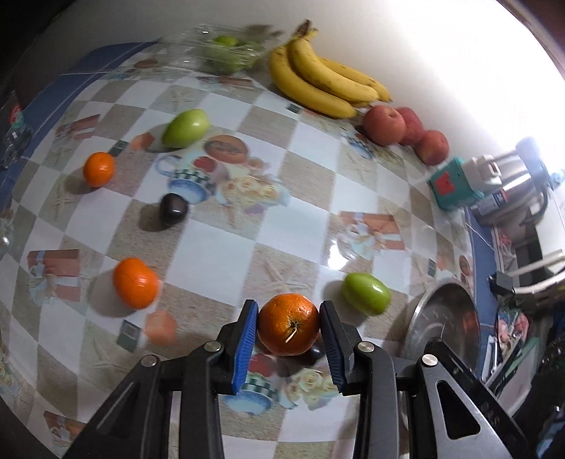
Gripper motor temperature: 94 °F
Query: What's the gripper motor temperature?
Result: 94 °F
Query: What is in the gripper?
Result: The gripper has a round orange fruit between its blue-tipped fingers.
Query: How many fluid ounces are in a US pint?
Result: There are 16 fluid ounces in a US pint.
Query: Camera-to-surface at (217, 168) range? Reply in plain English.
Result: Along the camera's viewing axis, the surface at (217, 168) is 20.9 centimeters out.
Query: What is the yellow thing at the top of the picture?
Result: It is a bunch of bananas.
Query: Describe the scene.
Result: A robot gripper is working over a table covered with a checkered, patterned tablecloth. Various fruits are spread around on it, including orange, green and dark ones, with bananas and some reddish fruits along the far side. A metal bowl sits on the right, and there is some clutter beyond the table's edge.
